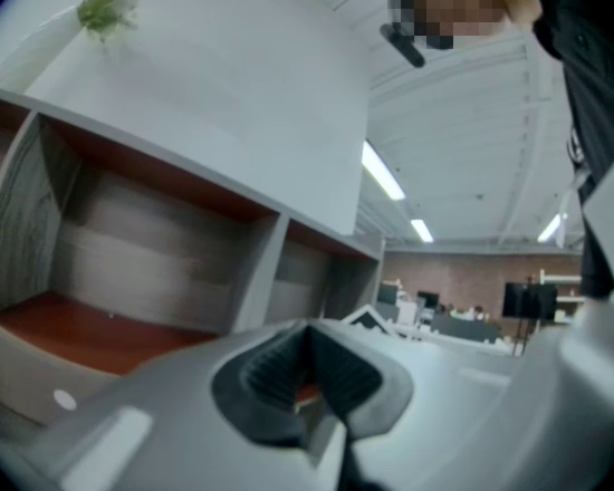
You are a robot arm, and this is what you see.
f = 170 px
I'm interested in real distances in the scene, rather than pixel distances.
Operator: Quick check: how far is the spot at pixel x=322, y=161 from the spot at pixel x=387, y=310? Round it.
Robot: 2.16 m.
Operator: Check which of the spot at pixel x=212, y=263 and the spot at pixel x=387, y=310 is farther from the camera.
Robot: The spot at pixel x=387, y=310.
Operator: Find which of the spot at pixel x=324, y=109 and the spot at pixel x=385, y=269 lies farther from the camera.
Robot: The spot at pixel x=385, y=269.
Operator: Which one's nearer, the spot at pixel x=322, y=161 or the spot at pixel x=291, y=118?
Robot: The spot at pixel x=291, y=118.
Operator: Now find how far the spot at pixel x=324, y=109 is from the spot at pixel x=156, y=184. Round it.
Robot: 0.48 m.
